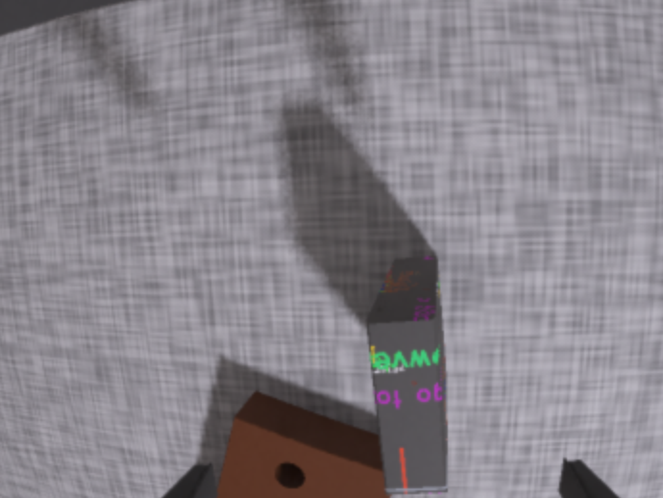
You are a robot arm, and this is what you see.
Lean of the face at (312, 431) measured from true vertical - 0°
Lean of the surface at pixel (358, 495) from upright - 90°
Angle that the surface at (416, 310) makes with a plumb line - 1°
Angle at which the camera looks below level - 75°
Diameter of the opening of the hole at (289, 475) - 16mm
